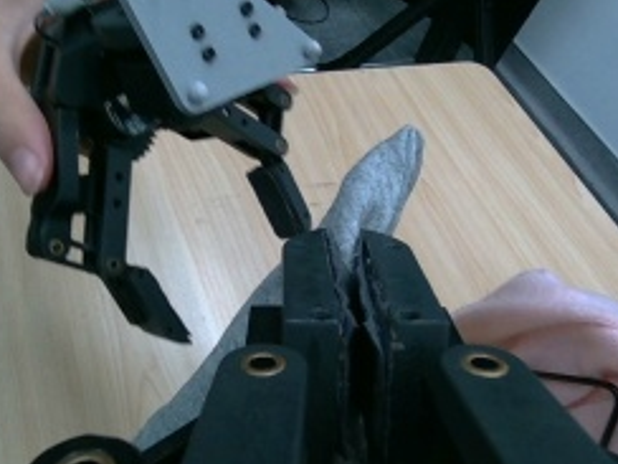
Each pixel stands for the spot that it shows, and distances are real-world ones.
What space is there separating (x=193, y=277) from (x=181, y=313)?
3.1cm

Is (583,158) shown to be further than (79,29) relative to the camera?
Yes

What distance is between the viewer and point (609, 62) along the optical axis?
1477 millimetres

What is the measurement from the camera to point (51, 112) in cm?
19.4

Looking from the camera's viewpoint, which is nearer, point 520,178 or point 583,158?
point 520,178

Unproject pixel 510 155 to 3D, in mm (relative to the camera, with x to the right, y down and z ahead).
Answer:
(209, -79, 579)

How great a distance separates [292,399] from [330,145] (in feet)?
1.556

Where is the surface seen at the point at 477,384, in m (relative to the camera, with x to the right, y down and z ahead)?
(0.020, 0.018, 0.065)

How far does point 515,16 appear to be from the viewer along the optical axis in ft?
4.956

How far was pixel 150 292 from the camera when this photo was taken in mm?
222

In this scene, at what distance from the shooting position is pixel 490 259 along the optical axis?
1.594ft

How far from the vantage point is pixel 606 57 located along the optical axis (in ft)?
4.869

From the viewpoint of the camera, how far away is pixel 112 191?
206 millimetres

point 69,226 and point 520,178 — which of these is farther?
point 520,178

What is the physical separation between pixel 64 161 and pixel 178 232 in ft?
0.774

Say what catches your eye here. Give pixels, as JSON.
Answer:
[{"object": "grey cloth", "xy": [386, 178]}]

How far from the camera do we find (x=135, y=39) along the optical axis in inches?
7.07

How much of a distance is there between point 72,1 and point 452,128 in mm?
464
